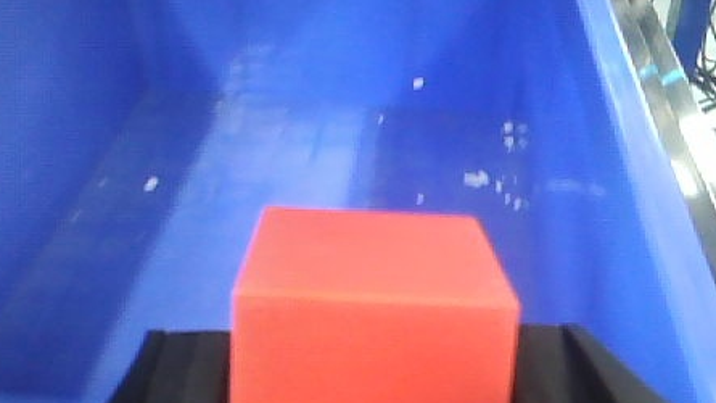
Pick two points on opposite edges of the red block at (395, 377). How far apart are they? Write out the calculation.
Actual span ≈ 3.5 cm
Opposite edges: (230, 370), (513, 382)
Span in pixels = √((513 - 230)² + (382 - 370)²) = 283 px
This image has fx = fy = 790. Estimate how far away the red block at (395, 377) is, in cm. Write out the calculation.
Depth = focal length × actual span / span in pixels = 790 × 3.5 / 283 = 9.8 cm
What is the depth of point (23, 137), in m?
0.48
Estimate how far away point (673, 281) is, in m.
0.25
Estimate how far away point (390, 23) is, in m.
0.62
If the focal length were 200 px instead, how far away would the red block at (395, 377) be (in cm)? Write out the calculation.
Depth = focal length × actual span / span in pixels = 200 × 3.5 / 283 = 2.5 cm
